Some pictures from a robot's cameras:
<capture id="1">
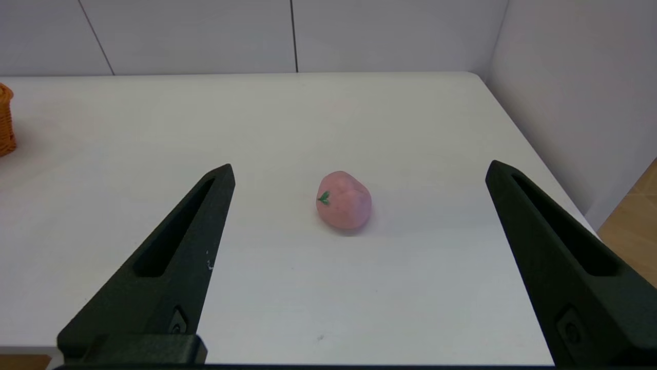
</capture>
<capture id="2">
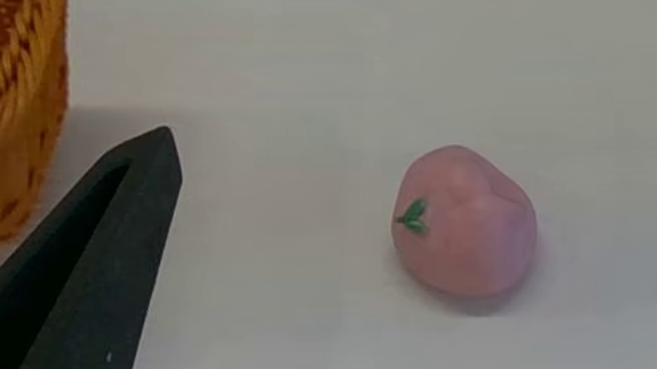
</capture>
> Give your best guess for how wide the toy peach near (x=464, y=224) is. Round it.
I'd put it at 0.06m.
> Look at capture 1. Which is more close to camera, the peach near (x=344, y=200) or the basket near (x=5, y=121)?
The peach sits closer.
